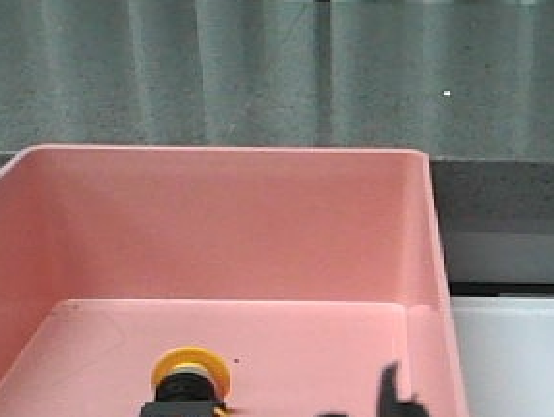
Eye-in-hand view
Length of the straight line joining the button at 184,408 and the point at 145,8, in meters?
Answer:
0.730 m
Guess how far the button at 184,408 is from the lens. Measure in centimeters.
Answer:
43.3 cm
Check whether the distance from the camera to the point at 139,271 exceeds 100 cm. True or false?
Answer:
false
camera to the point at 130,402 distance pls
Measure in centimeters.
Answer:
49.7 cm
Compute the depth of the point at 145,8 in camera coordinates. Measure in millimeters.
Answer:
1084 mm
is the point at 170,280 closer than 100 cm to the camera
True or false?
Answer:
true
